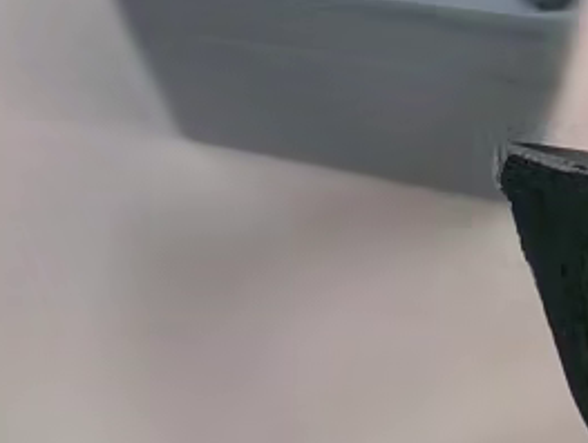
Estimate how far from the lens the spot at [414, 211] is. In inches, please. Answer in JSON. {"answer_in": 6.7}
Please report the distance between the lens and the spot at [553, 242]. In inches, please. Answer in JSON. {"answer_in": 3.9}
Guess how far the spot at [260, 218] is from the lens. In inches, please. Answer in JSON. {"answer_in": 6.9}
